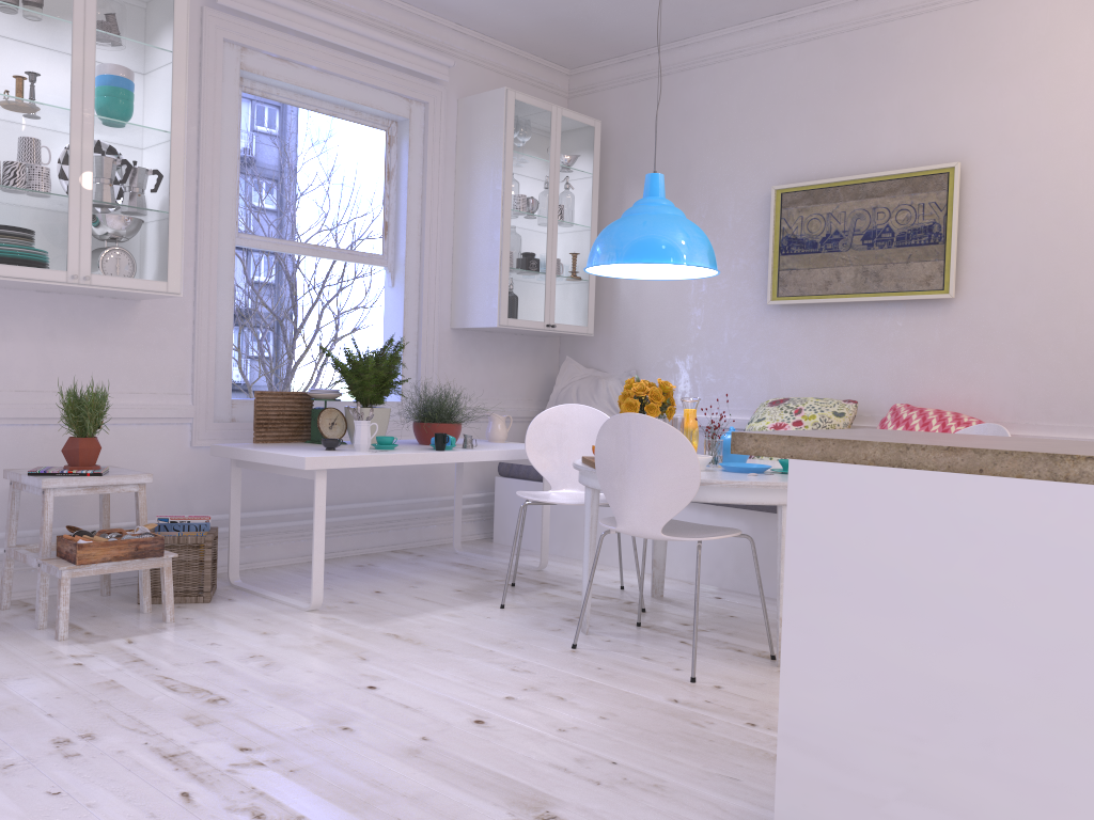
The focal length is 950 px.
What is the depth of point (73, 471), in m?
3.52
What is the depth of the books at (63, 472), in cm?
352.5
